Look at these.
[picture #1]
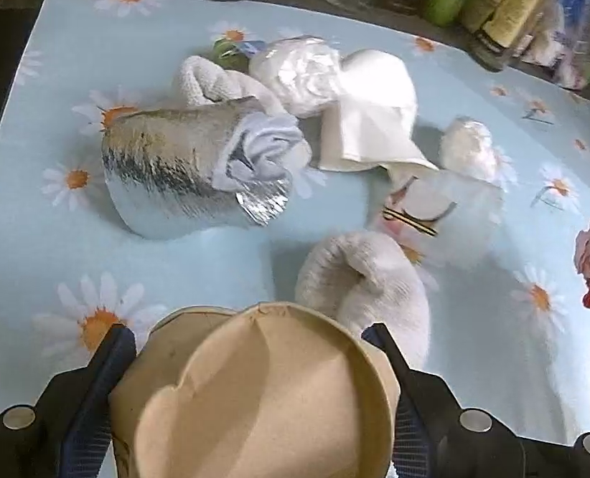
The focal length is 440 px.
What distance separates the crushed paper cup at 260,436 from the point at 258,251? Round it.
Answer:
The straight-line distance between the crushed paper cup at 260,436 and the point at 258,251 is 7 inches.
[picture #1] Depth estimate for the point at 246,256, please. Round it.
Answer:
The range from the camera to the point at 246,256 is 10 inches.
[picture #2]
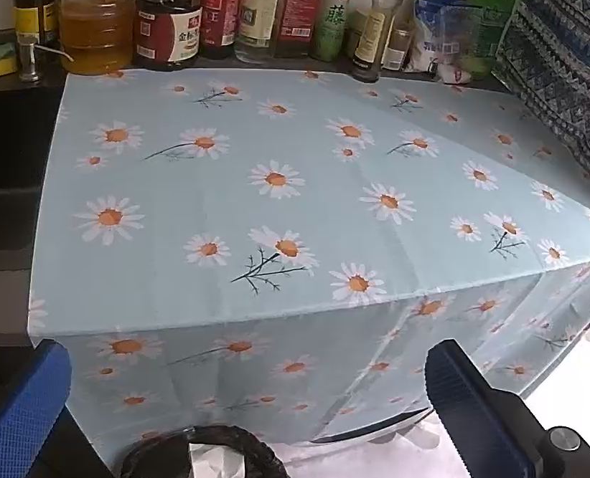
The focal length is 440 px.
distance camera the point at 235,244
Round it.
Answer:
The point at 235,244 sits 17 inches from the camera.
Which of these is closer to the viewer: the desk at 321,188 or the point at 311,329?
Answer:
When the desk at 321,188 and the point at 311,329 are compared by distance to the camera, the closer is the point at 311,329.
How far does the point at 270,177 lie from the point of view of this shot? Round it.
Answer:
The point at 270,177 appears at a camera distance of 19 inches.
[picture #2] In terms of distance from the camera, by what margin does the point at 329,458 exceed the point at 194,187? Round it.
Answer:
The additional distance from the camera to the point at 329,458, beyond the point at 194,187, is 26 inches.
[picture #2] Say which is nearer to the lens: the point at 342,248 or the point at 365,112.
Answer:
Of the two, the point at 342,248 and the point at 365,112, the one nearest the camera is the point at 342,248.
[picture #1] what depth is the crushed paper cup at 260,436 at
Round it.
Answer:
The distance from the camera to the crushed paper cup at 260,436 is 3 inches.
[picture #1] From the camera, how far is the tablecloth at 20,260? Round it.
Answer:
Seen from the camera, the tablecloth at 20,260 lies at a depth of 8 inches.
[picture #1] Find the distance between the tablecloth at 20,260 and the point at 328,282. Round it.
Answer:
The point at 328,282 lies at a distance from the tablecloth at 20,260 of about 6 inches.
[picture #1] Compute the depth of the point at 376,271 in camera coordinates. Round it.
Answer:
The depth of the point at 376,271 is 8 inches.
